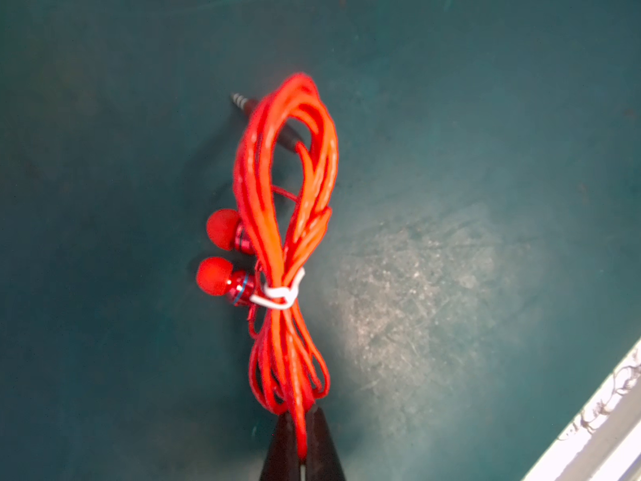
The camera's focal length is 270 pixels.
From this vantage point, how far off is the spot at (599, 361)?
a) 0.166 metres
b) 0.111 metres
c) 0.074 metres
b

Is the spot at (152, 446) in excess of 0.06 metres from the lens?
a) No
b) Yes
b

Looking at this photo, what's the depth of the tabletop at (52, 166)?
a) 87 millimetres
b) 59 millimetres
a

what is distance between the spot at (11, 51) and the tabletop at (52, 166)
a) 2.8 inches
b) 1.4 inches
b

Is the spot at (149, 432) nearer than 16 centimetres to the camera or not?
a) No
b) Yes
b

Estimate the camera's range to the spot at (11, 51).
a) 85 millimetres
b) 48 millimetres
a

